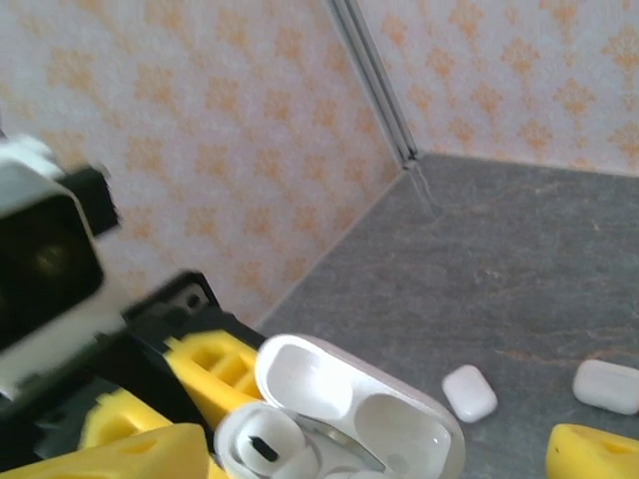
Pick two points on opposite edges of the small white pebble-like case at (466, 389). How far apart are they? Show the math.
Physical span ≈ 5.6 cm
Endpoints: (455, 371), (483, 416)
Apparent span = √((483 − 455)² + (416 − 371)²) = 53 px
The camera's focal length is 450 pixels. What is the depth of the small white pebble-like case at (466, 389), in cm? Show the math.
Depth = focal length × physical span ÷ apparent span = 450 × 5.6 ÷ 53 = 47.5 cm
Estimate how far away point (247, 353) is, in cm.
15.2
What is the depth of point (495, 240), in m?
0.630
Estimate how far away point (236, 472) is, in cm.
11.4
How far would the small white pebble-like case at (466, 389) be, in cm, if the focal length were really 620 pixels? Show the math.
Depth = focal length × physical span ÷ apparent span = 620 × 5.6 ÷ 53 = 65.5 cm
